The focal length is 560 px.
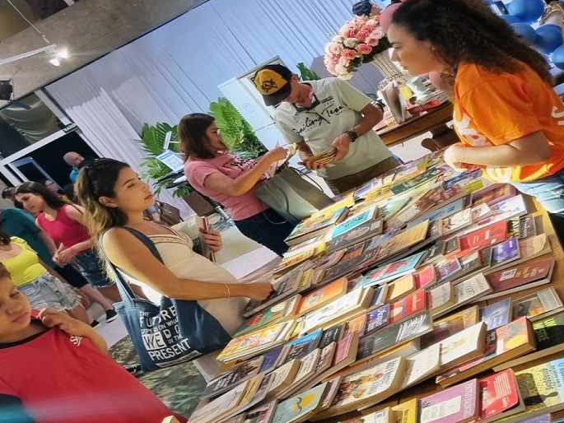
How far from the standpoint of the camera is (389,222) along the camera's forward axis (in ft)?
7.22

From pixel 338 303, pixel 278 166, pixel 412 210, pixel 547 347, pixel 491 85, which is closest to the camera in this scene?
pixel 547 347

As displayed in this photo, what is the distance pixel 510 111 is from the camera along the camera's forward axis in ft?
4.43

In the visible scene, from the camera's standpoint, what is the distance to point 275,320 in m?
1.91

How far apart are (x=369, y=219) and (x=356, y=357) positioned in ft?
3.25

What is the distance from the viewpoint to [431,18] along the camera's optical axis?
1450 mm

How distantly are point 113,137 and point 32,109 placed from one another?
139cm

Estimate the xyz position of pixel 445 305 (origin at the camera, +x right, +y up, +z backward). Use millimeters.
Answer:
(398, -230, -1378)

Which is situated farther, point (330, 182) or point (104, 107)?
point (104, 107)

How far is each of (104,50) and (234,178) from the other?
24.6ft

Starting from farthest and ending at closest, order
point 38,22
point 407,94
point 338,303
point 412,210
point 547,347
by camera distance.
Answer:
point 38,22 → point 407,94 → point 412,210 → point 338,303 → point 547,347

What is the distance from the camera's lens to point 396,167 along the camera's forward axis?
3.04 m

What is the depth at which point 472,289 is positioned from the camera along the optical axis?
4.53ft

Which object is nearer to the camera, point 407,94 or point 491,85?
point 491,85

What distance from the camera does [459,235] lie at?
5.69ft

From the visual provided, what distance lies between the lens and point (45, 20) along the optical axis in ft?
28.4

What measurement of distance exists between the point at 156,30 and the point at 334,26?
302 cm

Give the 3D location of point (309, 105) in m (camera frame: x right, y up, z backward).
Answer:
(0.14, 0.55, -2.92)

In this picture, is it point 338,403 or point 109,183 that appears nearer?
point 338,403

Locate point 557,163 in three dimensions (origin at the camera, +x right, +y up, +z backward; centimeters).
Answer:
(72, 13, -150)

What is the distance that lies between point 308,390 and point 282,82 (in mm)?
1762

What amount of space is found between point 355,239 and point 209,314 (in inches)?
24.9

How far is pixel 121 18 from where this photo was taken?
29.4ft
